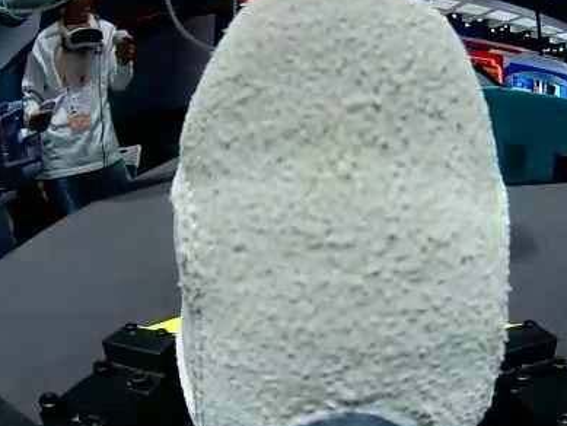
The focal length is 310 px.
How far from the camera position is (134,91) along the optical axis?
247.1cm

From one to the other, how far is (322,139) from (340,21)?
0.074ft

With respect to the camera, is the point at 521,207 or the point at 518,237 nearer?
the point at 518,237

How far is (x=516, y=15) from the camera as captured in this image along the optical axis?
3.98 m

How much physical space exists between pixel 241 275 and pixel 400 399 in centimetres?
3.5

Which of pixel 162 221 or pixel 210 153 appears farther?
pixel 162 221

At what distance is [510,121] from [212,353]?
44.5cm

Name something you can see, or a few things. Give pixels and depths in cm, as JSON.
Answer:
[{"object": "shoe", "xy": [337, 228], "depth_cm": 4.7}]

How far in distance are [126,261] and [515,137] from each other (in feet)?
1.59

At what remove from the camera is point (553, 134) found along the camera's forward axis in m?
0.32

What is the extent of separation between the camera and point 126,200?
429 millimetres

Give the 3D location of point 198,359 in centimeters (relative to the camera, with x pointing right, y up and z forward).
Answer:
(-1.7, -2.8, 5.4)

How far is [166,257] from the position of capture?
24.3 cm

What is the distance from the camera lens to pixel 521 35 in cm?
413.5

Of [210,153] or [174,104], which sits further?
[174,104]

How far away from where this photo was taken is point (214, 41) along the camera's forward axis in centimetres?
243.4

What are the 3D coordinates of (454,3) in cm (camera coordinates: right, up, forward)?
(312.4, 406.2, 426.2)

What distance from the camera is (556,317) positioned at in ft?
0.38
